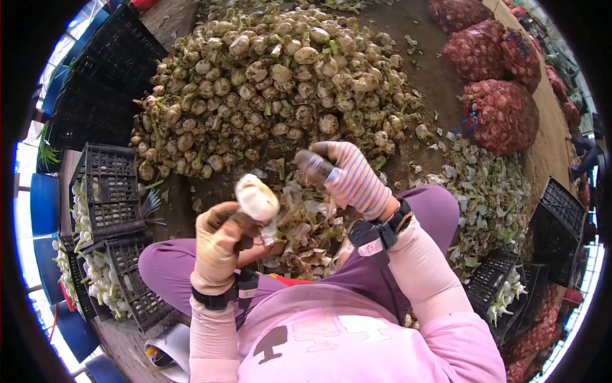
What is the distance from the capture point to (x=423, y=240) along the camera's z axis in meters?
0.24

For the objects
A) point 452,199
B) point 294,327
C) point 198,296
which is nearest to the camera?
point 198,296

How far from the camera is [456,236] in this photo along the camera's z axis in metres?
0.67

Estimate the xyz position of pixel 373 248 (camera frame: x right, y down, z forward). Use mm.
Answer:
(73, 58, 222)

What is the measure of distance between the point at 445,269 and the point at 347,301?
0.546 feet

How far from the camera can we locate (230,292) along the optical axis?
0.24m

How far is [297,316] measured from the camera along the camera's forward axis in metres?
0.26

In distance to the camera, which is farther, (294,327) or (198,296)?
(294,327)

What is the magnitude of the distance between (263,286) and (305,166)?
30.8 cm

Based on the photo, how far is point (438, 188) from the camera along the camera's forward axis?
0.932 feet

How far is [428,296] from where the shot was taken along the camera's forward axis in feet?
0.74

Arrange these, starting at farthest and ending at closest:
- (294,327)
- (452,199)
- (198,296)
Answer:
(452,199), (294,327), (198,296)

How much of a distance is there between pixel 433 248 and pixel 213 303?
32.7 centimetres

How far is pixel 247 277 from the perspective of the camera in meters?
0.25

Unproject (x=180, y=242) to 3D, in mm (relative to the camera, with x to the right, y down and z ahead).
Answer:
(-286, 92, 347)

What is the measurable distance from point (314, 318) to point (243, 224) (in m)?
0.17

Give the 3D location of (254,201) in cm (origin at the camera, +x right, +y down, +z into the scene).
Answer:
(-6.2, 0.2, 20.1)

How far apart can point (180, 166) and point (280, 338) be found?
1.906 ft

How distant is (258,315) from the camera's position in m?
0.29

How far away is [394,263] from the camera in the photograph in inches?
10.05

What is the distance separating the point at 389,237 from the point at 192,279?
0.862ft

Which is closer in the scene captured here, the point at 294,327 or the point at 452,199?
the point at 294,327
